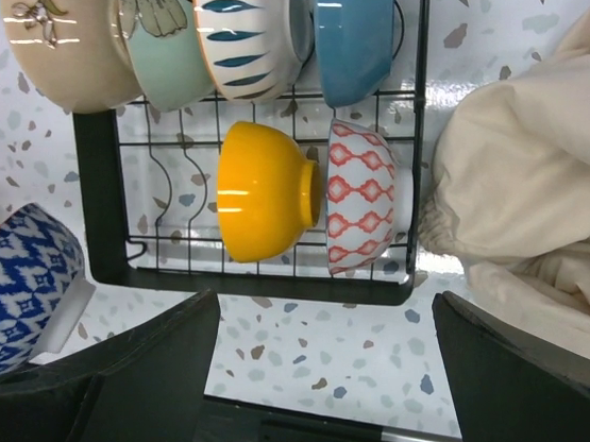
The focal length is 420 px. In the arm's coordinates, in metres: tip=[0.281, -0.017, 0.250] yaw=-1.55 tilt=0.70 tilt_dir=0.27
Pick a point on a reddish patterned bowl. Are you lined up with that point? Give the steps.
Reddish patterned bowl: pixel (370, 198)
Going straight down, the gripper lands at: (366, 235)
Gap right in the image ≈ 0.002 m
Gap up in the image ≈ 0.024 m
Image right, in the arm's axes = (cos(yaw), sin(yaw)) = (cos(-1.55), sin(-1.55)) = (0.021, -1.000)
Image up, in the arm's axes = (-sin(yaw), cos(yaw)) = (1.000, 0.021)
Move = gap right × image right + gap up × image up = 0.002 × (0.021, -1.000) + 0.024 × (1.000, 0.021) = (0.024, -0.001) m
New position = tip + move = (0.281, -0.017) + (0.024, -0.001) = (0.305, -0.018) m
Distance to move = √(0.024² + (-0.001)²) = 0.024 m
Lined up (within 0.02 m)? 0.024 ≥ 0.02, so no
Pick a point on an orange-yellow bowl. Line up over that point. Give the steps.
Orange-yellow bowl: pixel (269, 199)
Going straight down, the gripper lands at: (366, 235)
Gap right in the image ≈ -0.068 m
Gap up in the image ≈ 0.021 m
Image right, in the arm's axes = (cos(yaw), sin(yaw)) = (cos(-1.55), sin(-1.55)) = (0.021, -1.000)
Image up, in the arm's axes = (-sin(yaw), cos(yaw)) = (1.000, 0.021)
Move = gap right × image right + gap up × image up = -0.068 × (0.021, -1.000) + 0.021 × (1.000, 0.021) = (0.020, 0.068) m
New position = tip + move = (0.281, -0.017) + (0.020, 0.068) = (0.301, 0.051) m
Distance to move = √(0.020² + 0.068²) = 0.071 m
Lined up before the move (within 0.02 m)? 0.071 ≥ 0.02, so no
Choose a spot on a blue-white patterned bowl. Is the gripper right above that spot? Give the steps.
Blue-white patterned bowl: pixel (33, 256)
Going straight down, the gripper lands at: (366, 235)
Gap right in the image ≈ -0.182 m
Gap up in the image ≈ -0.006 m
Image right, in the arm's axes = (cos(yaw), sin(yaw)) = (cos(-1.55), sin(-1.55)) = (0.021, -1.000)
Image up, in the arm's axes = (-sin(yaw), cos(yaw)) = (1.000, 0.021)
Move = gap right × image right + gap up × image up = -0.182 × (0.021, -1.000) + (-0.006) × (1.000, 0.021) = (-0.010, 0.182) m
New position = tip + move = (0.281, -0.017) + (-0.010, 0.182) = (0.271, 0.165) m
Distance to move = √((-0.010)² + 0.182²) = 0.182 m
Lined up (within 0.02 m)? 0.182 ≥ 0.02, so no
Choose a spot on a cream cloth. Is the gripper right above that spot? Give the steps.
Cream cloth: pixel (545, 204)
Going straight down, the gripper lands at: (366, 235)
Gap right in the image ≈ 0.119 m
Gap up in the image ≈ 0.019 m
Image right, in the arm's axes = (cos(yaw), sin(yaw)) = (cos(-1.55), sin(-1.55)) = (0.021, -1.000)
Image up, in the arm's axes = (-sin(yaw), cos(yaw)) = (1.000, 0.021)
Move = gap right × image right + gap up × image up = 0.119 × (0.021, -1.000) + 0.019 × (1.000, 0.021) = (0.021, -0.119) m
New position = tip + move = (0.281, -0.017) + (0.021, -0.119) = (0.302, -0.136) m
Distance to move = √(0.021² + (-0.119)²) = 0.121 m
Lined up (within 0.02 m)? 0.121 ≥ 0.02, so no
